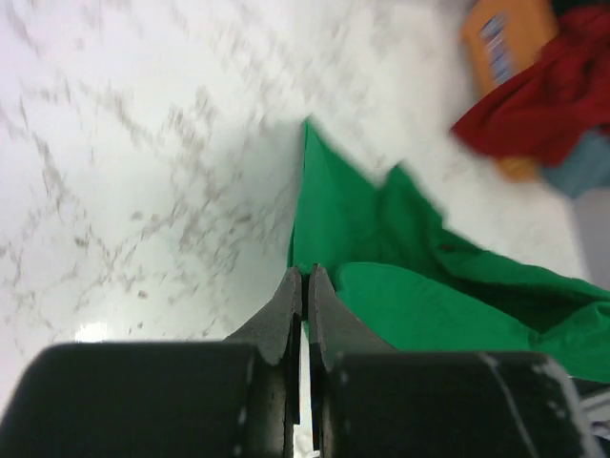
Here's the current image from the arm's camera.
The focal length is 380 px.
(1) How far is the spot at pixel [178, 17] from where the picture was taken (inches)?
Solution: 20.3 inches
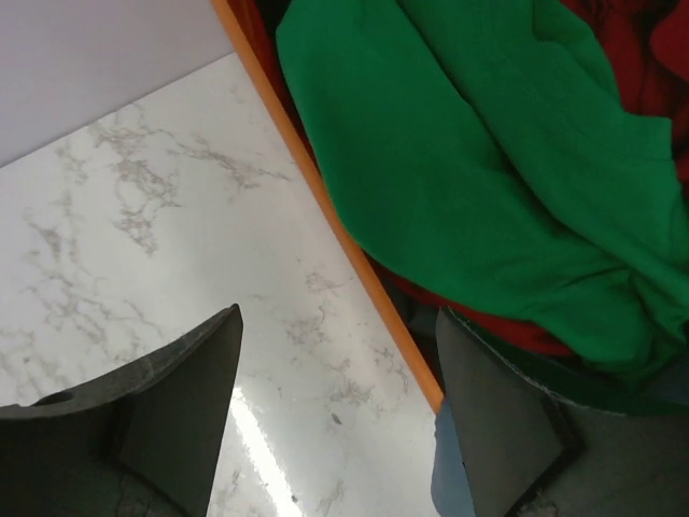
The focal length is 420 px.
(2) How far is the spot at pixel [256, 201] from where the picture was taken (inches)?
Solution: 15.1 inches
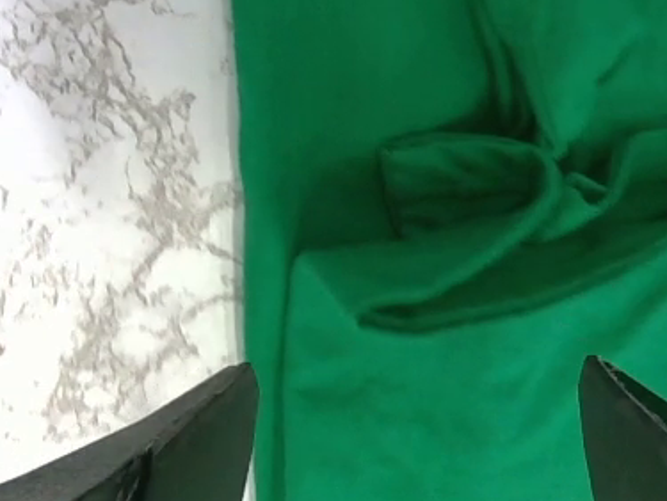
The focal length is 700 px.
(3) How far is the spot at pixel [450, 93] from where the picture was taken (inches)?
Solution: 8.1 inches
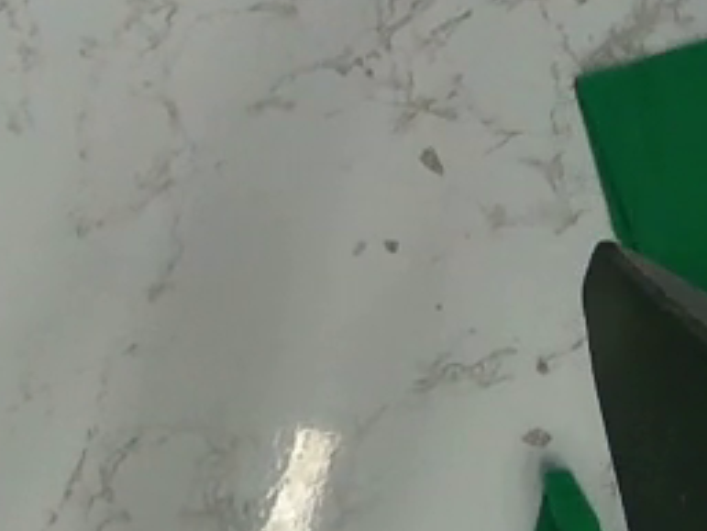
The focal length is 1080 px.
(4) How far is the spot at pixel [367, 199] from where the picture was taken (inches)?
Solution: 14.7 inches
